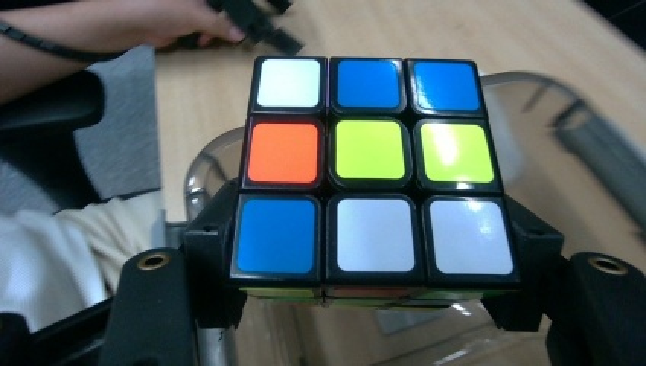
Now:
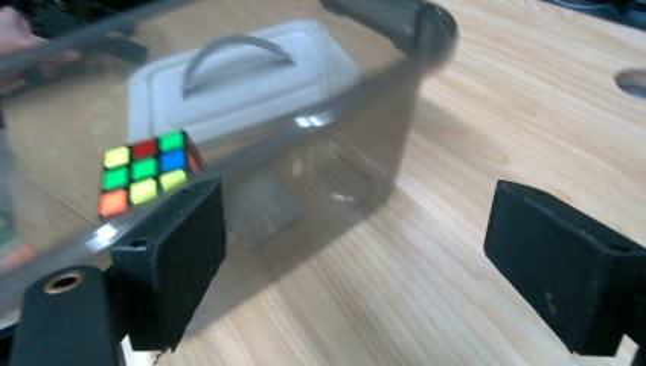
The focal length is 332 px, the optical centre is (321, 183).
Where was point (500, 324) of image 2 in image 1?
out of view
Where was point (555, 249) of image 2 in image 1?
on the gripper
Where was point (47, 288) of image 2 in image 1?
on the gripper
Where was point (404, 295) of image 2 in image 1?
out of view
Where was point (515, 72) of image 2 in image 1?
out of view
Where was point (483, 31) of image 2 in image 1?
out of view
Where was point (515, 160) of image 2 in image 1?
out of view
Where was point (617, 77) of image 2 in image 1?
out of view
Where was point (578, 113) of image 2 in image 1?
out of view
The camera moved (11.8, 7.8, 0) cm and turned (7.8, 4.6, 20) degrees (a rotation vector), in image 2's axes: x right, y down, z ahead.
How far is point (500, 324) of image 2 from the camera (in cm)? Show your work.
Same point in image 1: out of view, so can't triangulate
Depth by eye ~ 18.9 cm
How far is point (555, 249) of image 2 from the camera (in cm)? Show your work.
Same point in image 1: it moves with the camera, so can't triangulate
Depth by eye ~ 7.1 cm
